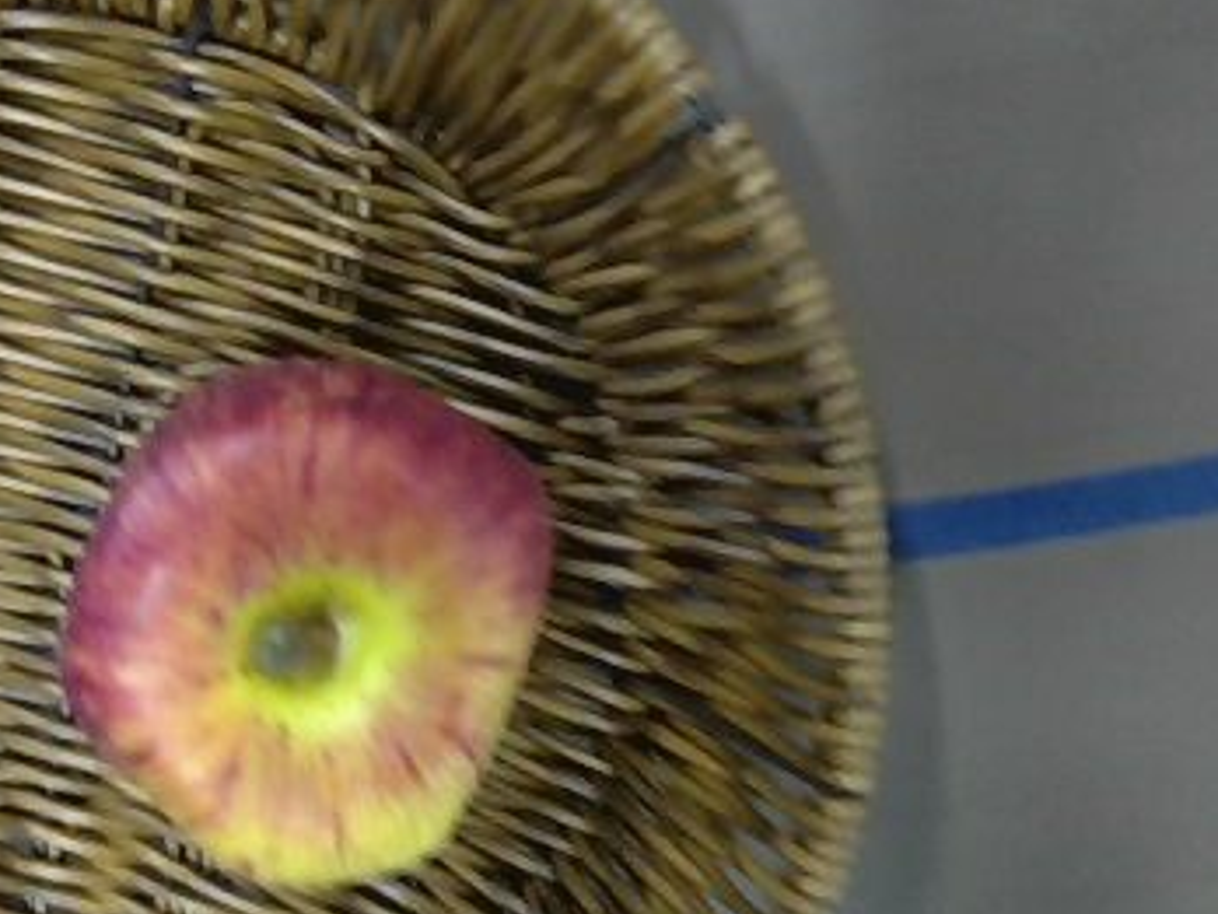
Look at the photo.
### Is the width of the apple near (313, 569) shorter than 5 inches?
yes

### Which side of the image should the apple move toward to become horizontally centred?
right

